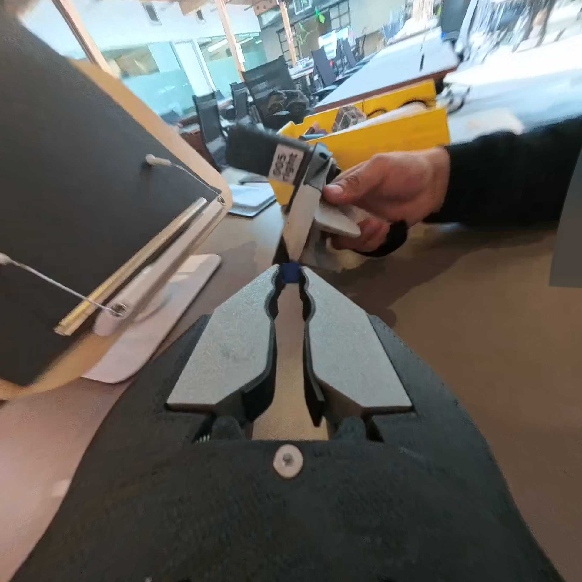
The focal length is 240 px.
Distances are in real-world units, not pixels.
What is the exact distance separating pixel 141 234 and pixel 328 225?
188 mm

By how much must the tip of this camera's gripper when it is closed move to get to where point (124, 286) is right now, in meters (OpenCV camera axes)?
(-0.146, 0.011, 0.061)

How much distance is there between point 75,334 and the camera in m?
0.179

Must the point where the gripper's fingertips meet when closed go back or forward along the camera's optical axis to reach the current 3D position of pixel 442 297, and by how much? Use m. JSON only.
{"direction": "forward", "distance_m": 0.077}

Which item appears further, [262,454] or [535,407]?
[535,407]

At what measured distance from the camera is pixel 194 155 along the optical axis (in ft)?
1.151

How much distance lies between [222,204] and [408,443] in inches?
12.57

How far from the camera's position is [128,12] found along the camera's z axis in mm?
4554

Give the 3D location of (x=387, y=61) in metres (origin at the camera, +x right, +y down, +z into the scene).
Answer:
(0.876, -2.084, 2.216)

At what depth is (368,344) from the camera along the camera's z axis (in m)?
0.082

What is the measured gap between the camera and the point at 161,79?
16.229 feet

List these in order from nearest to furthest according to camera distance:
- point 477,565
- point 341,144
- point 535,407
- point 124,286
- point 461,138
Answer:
point 477,565 < point 535,407 < point 124,286 < point 341,144 < point 461,138

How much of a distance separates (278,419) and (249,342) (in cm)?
13.4

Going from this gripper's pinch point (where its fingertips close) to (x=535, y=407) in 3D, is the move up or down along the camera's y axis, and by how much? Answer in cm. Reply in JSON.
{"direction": "down", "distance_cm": 8.7}

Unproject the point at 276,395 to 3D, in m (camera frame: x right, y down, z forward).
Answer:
(-0.012, 0.087, 0.203)

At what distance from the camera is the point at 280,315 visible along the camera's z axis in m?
0.269

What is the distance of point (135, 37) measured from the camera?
4705mm

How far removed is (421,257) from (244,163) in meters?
0.219

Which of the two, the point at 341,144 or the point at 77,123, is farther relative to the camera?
the point at 341,144

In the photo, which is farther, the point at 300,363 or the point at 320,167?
the point at 300,363

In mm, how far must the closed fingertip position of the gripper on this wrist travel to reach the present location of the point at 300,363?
104

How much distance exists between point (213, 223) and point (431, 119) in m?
0.311

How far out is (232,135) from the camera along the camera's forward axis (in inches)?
9.33

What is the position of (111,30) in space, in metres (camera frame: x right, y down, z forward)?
(-3.273, -4.756, 4.457)

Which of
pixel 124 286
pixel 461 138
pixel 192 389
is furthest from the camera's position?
pixel 461 138

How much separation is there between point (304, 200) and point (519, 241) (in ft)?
0.782

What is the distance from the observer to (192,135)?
2.428 m
